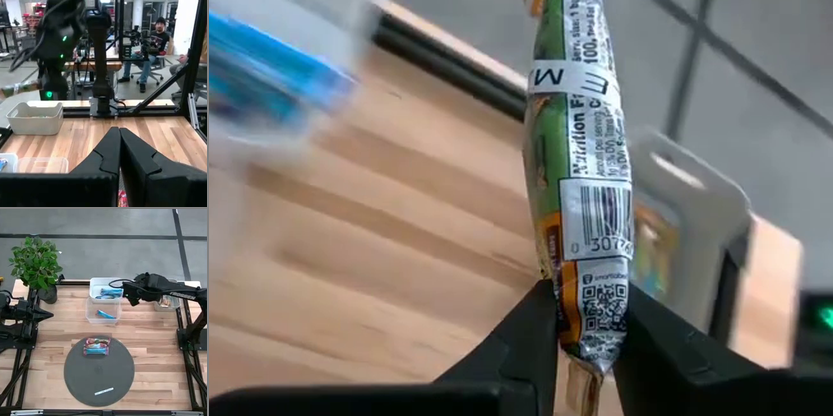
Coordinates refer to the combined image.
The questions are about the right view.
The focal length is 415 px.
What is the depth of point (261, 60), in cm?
23.9
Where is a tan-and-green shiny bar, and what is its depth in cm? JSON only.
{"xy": [580, 173], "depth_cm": 9.2}
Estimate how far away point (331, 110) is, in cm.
29.0
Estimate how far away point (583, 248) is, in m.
0.088
